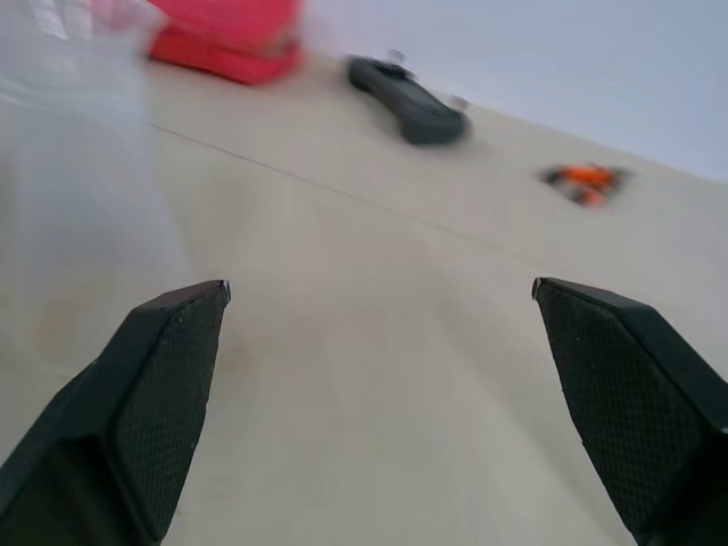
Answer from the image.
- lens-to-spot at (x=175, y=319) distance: 2.9 inches.
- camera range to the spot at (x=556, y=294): 3.7 inches.
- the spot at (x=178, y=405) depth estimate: 2.8 inches.
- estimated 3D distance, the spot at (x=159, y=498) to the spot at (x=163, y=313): 1.1 inches.
